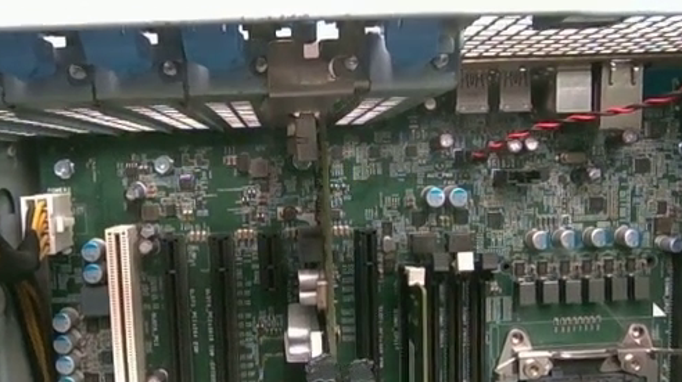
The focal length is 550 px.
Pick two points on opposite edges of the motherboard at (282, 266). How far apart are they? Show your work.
Actual span ≈ 27.5 cm
Opposite edges: (53, 260), (673, 277)
Apparent span = √((673 - 53)² + (277 - 260)²) = 620 px
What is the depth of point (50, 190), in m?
0.230
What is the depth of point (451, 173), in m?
0.236
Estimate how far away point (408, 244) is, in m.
0.238
